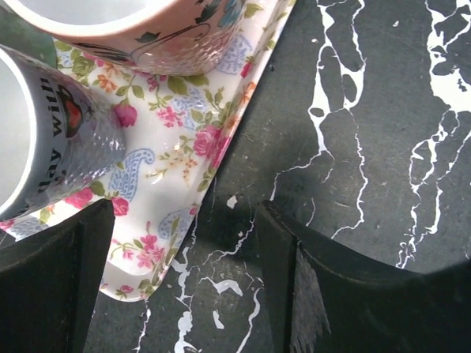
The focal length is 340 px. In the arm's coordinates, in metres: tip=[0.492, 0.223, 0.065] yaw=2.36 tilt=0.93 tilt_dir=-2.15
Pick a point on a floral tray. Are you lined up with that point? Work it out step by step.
Floral tray: at (178, 111)
Going straight down, the gripper lands at: (200, 202)
Gap right in the image ≈ -0.015 m
Gap up in the image ≈ 0.050 m
Image right, in the arm's axes = (cos(yaw), sin(yaw)) = (cos(2.36), sin(2.36)) = (-0.710, 0.704)
Image up, in the arm's axes = (-sin(yaw), cos(yaw)) = (-0.704, -0.710)
Move = gap right × image right + gap up × image up = -0.015 × (-0.710, 0.704) + 0.050 × (-0.704, -0.710) = (-0.025, -0.046) m
Goal = tip + move = (0.492, 0.223) + (-0.025, -0.046) = (0.467, 0.177) m
Length of the move = √((-0.025)² + (-0.046)²) = 0.052 m
Lined up (within 0.02 m)? 0.052 ≥ 0.02, so no
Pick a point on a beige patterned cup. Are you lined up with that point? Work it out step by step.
Beige patterned cup: at (153, 21)
Going straight down, the gripper lands at: (200, 202)
Gap right in the image ≈ 0.011 m, after correcting for the viewing angle (in raw pixels, the point is left of the landing spot)
Gap up in the image ≈ 0.054 m
Image right, in the arm's axes = (cos(yaw), sin(yaw)) = (cos(2.36), sin(2.36)) = (-0.710, 0.704)
Image up, in the arm's axes = (-sin(yaw), cos(yaw)) = (-0.704, -0.710)
Move = gap right × image right + gap up × image up = 0.011 × (-0.710, 0.704) + 0.054 × (-0.704, -0.710) = (-0.046, -0.031) m
Goal = tip + move = (0.492, 0.223) + (-0.046, -0.031) = (0.446, 0.192) m
Length of the move = √((-0.046)² + (-0.031)²) = 0.055 m
Lined up (within 0.02 m)? 0.055 ≥ 0.02, so no
